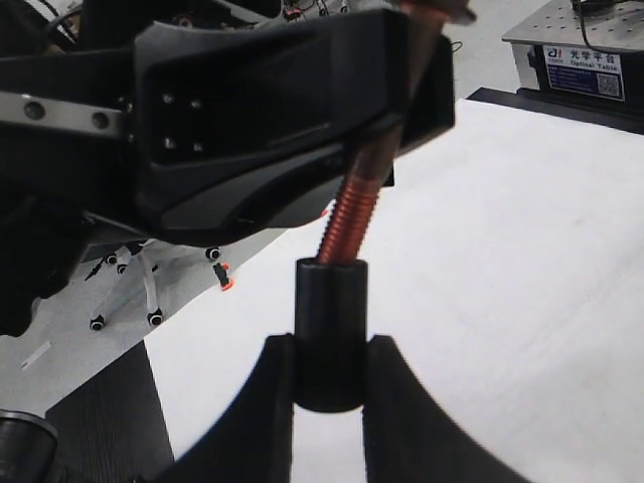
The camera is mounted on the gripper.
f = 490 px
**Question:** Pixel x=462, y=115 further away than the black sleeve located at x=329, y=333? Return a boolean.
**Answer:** true

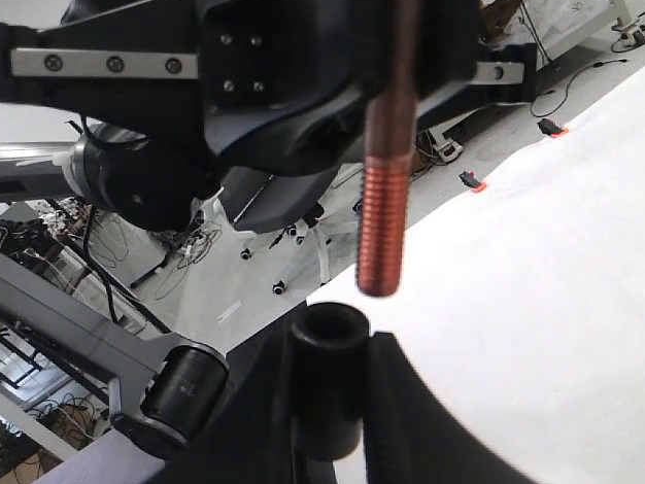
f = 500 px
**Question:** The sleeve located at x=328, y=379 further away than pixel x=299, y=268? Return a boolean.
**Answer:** false

